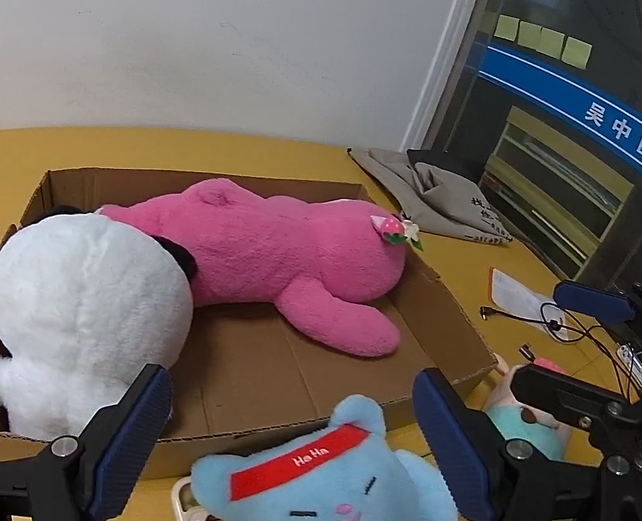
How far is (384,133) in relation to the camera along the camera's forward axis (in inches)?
40.90

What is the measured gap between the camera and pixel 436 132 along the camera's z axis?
1.073 meters

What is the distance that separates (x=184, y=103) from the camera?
757mm

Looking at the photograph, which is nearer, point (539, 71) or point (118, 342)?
point (118, 342)

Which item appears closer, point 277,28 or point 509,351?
point 509,351

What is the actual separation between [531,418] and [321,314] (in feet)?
0.751

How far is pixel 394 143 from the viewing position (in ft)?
3.520

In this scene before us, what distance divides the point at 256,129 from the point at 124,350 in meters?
0.761

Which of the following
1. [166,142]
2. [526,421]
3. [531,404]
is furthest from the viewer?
[166,142]

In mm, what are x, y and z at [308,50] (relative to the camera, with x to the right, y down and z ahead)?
(-20, -490, 791)

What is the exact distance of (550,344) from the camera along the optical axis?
0.552m

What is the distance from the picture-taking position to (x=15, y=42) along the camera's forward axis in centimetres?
47.9

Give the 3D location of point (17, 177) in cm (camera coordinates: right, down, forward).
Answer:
(-49.2, -13.9, 46.3)

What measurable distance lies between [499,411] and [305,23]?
830 millimetres

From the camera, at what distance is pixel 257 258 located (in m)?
0.350

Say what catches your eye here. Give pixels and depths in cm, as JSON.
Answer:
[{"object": "blue plush", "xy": [326, 512], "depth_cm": 16.5}, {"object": "pink plush", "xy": [283, 259], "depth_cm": 36.5}, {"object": "white plush", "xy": [91, 296], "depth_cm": 19.8}, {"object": "shallow cardboard box", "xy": [443, 327], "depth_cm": 41.3}]

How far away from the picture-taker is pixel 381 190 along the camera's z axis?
82.3 centimetres

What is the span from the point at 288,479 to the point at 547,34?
1095 millimetres
